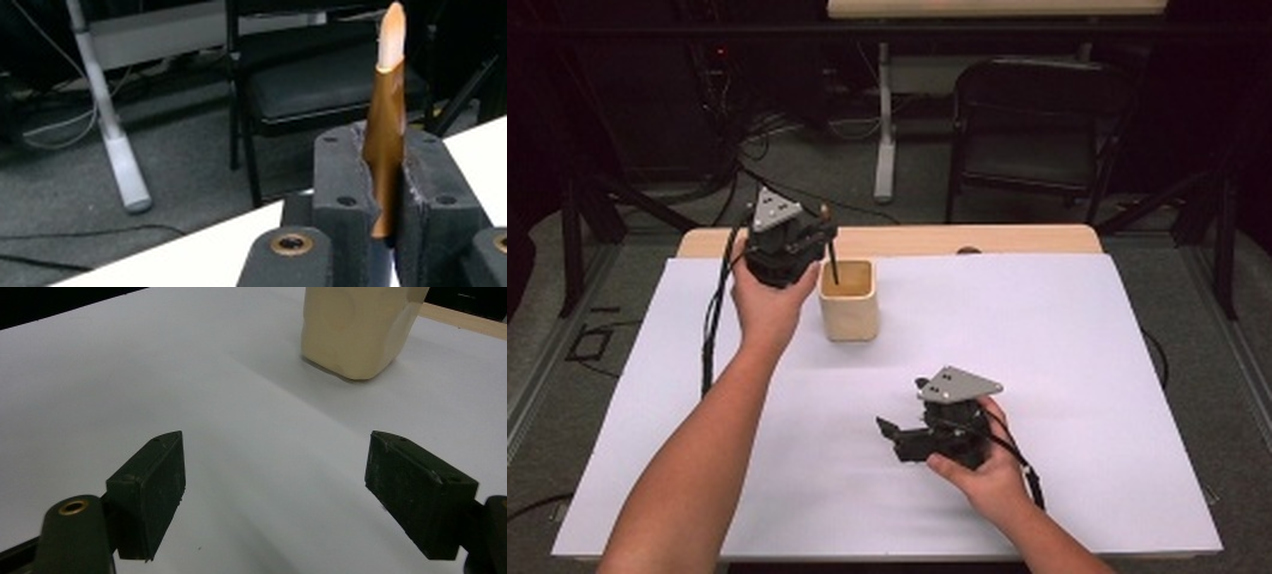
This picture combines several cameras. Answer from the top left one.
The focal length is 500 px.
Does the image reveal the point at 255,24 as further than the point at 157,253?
Yes

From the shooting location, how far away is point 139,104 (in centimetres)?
191.2

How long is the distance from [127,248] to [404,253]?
1.293 m

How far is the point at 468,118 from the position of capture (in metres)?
1.488

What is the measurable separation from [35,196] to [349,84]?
38.77 inches

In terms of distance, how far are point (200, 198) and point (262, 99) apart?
0.510 m

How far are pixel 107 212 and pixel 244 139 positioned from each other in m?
0.555

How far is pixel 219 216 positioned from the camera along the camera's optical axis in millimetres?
1373

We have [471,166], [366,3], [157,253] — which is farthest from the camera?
[366,3]

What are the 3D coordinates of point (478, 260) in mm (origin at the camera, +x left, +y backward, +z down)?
(-33, -68, 17)

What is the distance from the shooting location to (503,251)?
0.067 m

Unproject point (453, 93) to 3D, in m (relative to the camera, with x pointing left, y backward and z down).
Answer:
(-0.602, -1.437, -0.155)

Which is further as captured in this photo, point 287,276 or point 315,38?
point 315,38

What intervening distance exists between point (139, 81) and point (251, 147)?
106.6 centimetres

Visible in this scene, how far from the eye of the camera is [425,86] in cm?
103.9

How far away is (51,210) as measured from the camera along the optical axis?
1.471 metres

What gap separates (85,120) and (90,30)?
0.429 meters

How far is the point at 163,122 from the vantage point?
179.8 centimetres

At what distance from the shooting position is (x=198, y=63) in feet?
7.011

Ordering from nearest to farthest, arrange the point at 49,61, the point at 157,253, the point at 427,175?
the point at 427,175 < the point at 157,253 < the point at 49,61

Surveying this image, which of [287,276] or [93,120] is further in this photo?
[93,120]

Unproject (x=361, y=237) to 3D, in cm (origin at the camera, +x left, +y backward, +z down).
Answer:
(-1.8, -7.9, 1.5)

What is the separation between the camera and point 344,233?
0.079m
